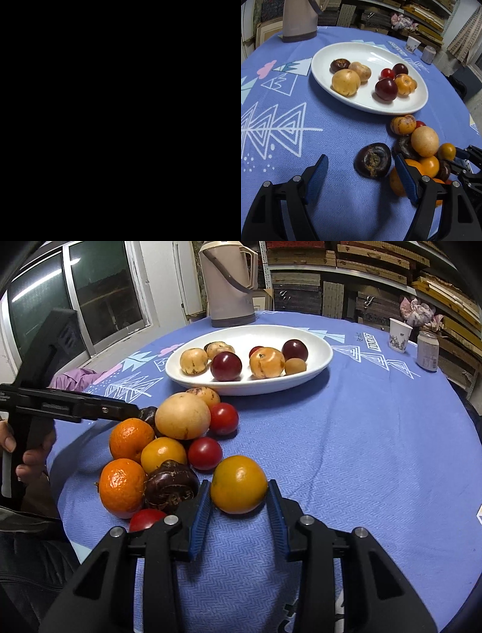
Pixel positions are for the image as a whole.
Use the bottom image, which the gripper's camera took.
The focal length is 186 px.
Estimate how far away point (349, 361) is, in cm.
26.7
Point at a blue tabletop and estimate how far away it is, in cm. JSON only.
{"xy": [346, 452], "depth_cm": 14.5}
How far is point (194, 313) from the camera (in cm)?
140.2
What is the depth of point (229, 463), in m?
0.11
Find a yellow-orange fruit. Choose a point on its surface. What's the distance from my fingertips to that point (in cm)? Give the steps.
Where the fingertips would meet: at (239, 490), depth ≈ 12.9 cm
Yellow-orange fruit: at (239, 484), depth ≈ 10.4 cm
Forward = object depth - fingertip depth = 10.4 - 12.9 = -2.5 cm
Right of the fingertips ≈ -0.1 cm
Down from the fingertips ≈ -1.1 cm
Distance = sqrt(forward^2 + right^2 + down^2) = sqrt((-2.5)^2 + (-0.1)^2 + (-1.1)^2) = 2.7 cm
